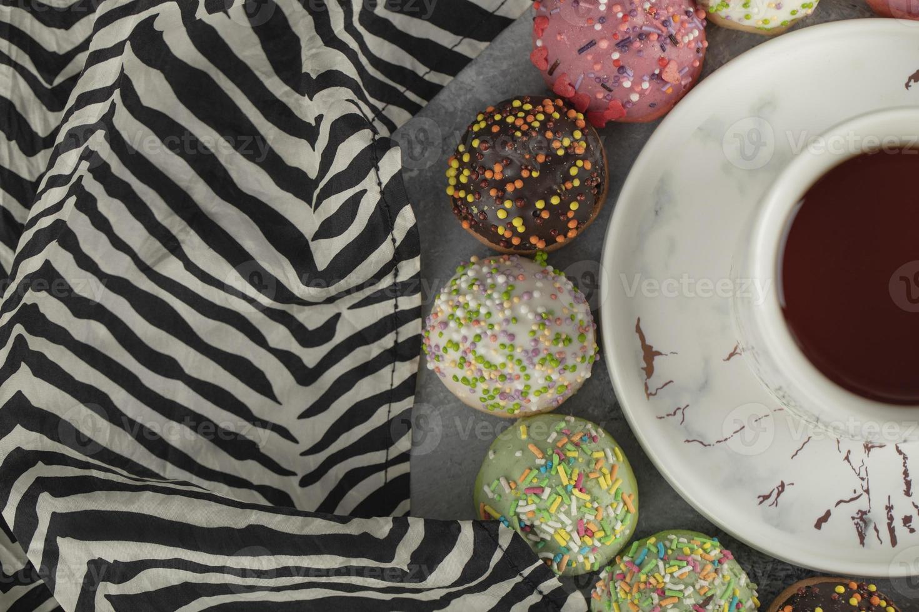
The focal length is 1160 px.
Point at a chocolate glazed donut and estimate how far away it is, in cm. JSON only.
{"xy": [527, 174], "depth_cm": 31.3}
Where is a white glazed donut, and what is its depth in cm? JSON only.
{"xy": [511, 336], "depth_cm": 31.4}
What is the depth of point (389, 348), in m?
0.348
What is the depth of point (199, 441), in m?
0.342
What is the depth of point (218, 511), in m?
0.314
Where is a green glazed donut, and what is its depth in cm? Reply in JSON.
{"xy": [561, 490], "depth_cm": 31.5}
